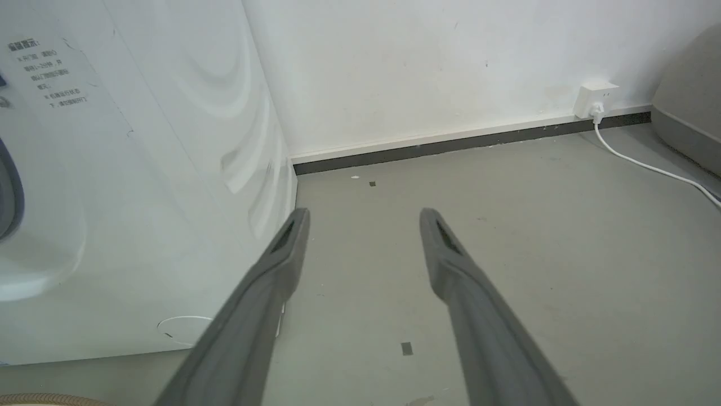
> How much is the distance from point x=294, y=385 to point x=418, y=135? Give it in centimeters.
approximately 68.1 centimetres
> Depth estimate for point x=280, y=363, please. Give it in centimeters.
approximately 47.1 centimetres
> How far away from the viewer does point x=645, y=320 sit? Give it in centimeters.
approximately 43.8 centimetres
> Of the two, point x=421, y=357 and point x=418, y=135, which one is farther back?
point x=418, y=135
> Please report how much more distance separates the camera from point x=517, y=62 than from point x=294, y=385. Give it in centimeters.
approximately 27.5 centimetres
> Depth estimate for point x=276, y=248, please. Give it in centimeters.
approximately 9.2 centimetres
